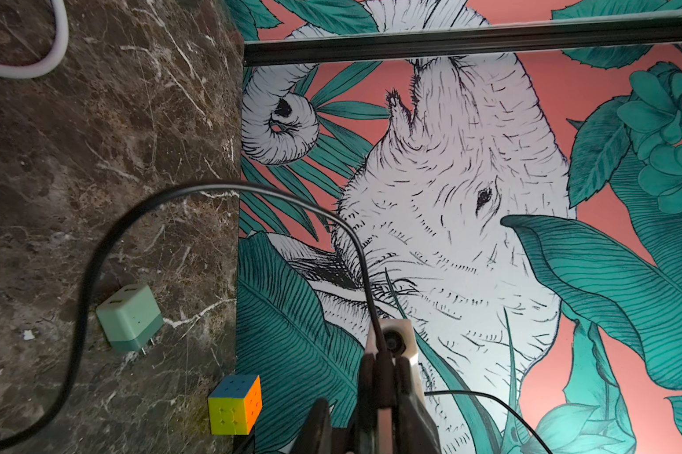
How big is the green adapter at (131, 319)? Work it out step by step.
Actual size ≈ 5.5 cm
Opposite edges: (118, 290), (144, 347)
Apparent size = sqrt((144 - 118)^2 + (347 - 290)^2) = 63 px
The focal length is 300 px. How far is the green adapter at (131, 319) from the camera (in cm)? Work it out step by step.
Depth = focal length * actual size / apparent size = 300 * 5.5 / 63 = 26.2 cm
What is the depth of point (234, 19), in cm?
58.9
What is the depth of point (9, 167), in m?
0.20
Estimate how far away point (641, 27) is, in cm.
60.8
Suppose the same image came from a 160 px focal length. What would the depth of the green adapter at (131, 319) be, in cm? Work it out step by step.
Depth = focal length * actual size / apparent size = 160 * 5.5 / 63 = 14.0 cm
